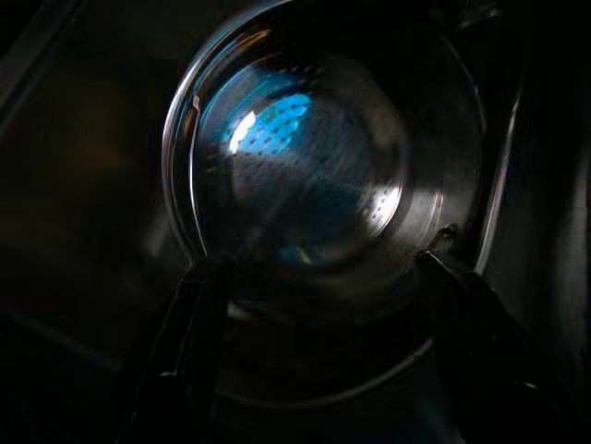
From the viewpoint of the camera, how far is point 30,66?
1.132 ft

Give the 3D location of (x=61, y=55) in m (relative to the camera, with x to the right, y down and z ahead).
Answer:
(-0.226, -0.157, 0.359)

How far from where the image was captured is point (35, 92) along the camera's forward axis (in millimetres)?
343

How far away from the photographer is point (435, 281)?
9.4cm

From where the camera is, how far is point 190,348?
0.233 feet

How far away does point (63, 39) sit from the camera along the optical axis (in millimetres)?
361

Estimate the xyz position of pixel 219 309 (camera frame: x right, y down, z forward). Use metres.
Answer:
(-0.018, 0.020, 0.085)

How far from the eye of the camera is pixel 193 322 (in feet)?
0.240

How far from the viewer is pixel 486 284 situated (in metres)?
0.079

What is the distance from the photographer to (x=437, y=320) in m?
0.096

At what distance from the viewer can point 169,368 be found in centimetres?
6.8
